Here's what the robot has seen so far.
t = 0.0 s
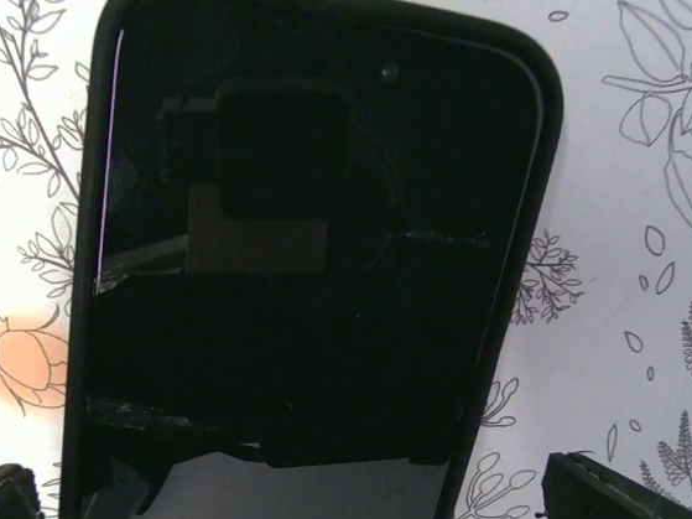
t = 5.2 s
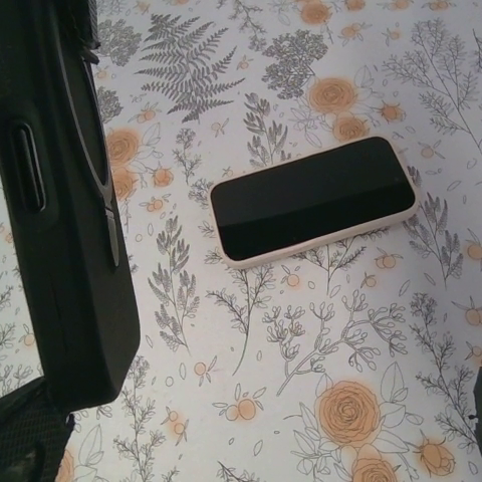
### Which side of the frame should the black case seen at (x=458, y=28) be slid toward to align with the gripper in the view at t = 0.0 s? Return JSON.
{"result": "left"}

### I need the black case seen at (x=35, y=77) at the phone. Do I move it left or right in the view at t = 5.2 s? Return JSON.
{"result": "right"}

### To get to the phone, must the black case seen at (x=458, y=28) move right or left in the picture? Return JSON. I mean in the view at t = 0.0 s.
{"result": "left"}

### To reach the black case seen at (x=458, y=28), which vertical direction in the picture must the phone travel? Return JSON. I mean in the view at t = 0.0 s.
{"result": "up"}

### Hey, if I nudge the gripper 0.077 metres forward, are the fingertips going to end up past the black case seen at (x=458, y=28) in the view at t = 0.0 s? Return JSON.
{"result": true}

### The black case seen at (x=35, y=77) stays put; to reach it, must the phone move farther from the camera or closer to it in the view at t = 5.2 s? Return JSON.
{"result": "closer"}

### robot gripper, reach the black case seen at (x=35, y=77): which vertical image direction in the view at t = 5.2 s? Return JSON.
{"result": "up"}

